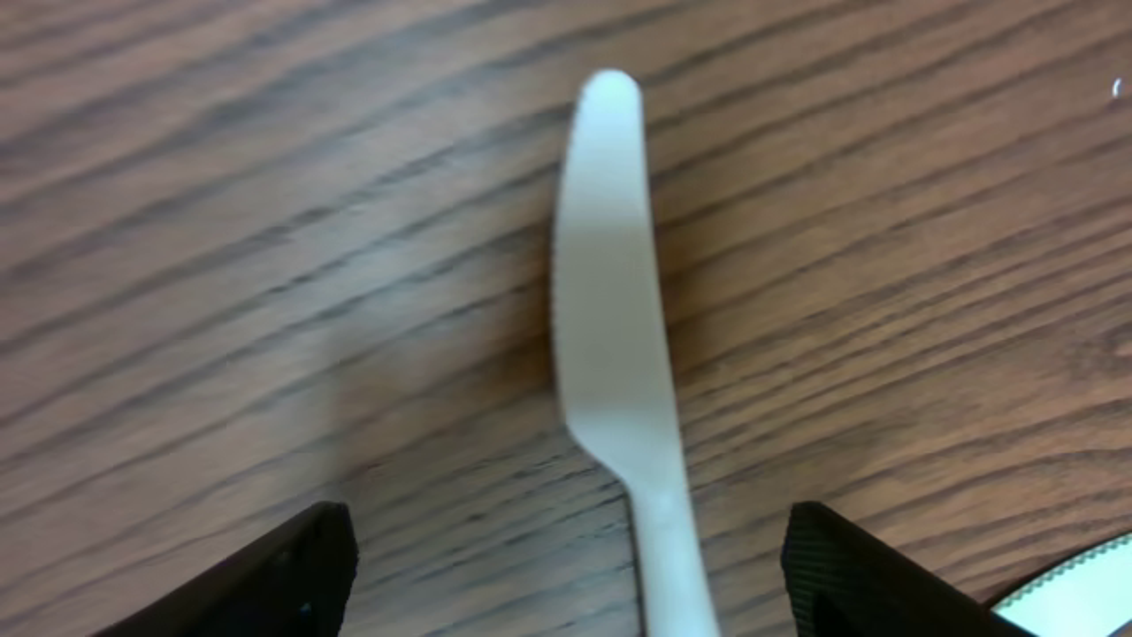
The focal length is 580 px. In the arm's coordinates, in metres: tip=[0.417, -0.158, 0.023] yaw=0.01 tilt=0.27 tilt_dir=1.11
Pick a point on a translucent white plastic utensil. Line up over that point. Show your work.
Translucent white plastic utensil: at (611, 345)
Where the gripper would land: (544, 455)
Offset right in the picture ≈ 0.014 m
Offset up in the picture ≈ 0.023 m
Picture right, in the arm's axes = (cos(yaw), sin(yaw)) = (cos(0.01), sin(0.01)) = (1.000, 0.010)
Picture up, in the arm's axes = (-sin(yaw), cos(yaw)) = (-0.010, 1.000)
Move = offset right × picture right + offset up × picture up = 0.014 × (1.000, 0.010) + 0.023 × (-0.010, 1.000) = (0.014, 0.023) m
New position = tip + move = (0.417, -0.158) + (0.014, 0.023) = (0.431, -0.135) m
Distance to move = √(0.014² + 0.023²) = 0.027 m
Lined up before moving (within 0.02 m)? 0.027 ≥ 0.02, so no
